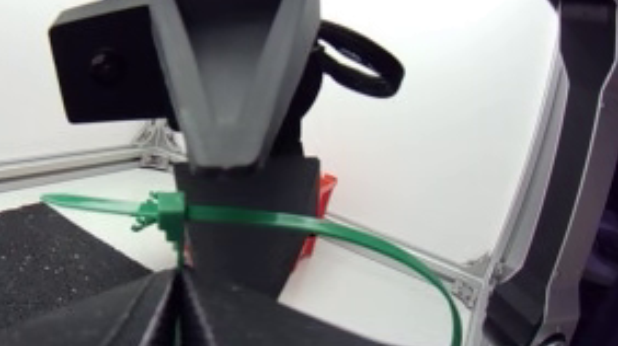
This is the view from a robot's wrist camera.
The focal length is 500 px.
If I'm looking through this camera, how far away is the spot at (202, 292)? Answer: The distance from the camera to the spot at (202, 292) is 3.4 in.
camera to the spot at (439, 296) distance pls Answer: The distance between the camera and the spot at (439, 296) comes out to 29.9 in.
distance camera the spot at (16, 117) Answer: Seen from the camera, the spot at (16, 117) lies at a depth of 26.7 in.
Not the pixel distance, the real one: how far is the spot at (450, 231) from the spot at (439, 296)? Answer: Going straight from the spot at (450, 231) to the spot at (439, 296) covers 4.6 in.
